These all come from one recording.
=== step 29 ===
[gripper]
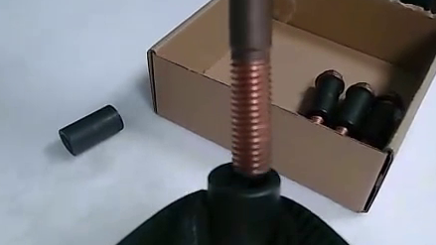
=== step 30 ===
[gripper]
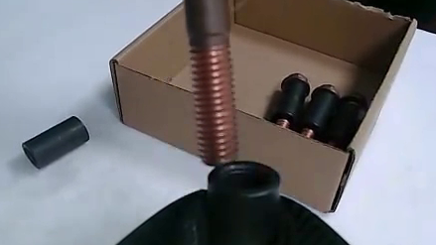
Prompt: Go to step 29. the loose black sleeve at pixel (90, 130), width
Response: 1.8 cm

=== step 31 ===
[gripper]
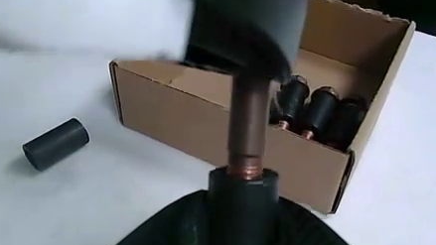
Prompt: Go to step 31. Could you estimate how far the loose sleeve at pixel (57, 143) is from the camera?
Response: 26.9 cm

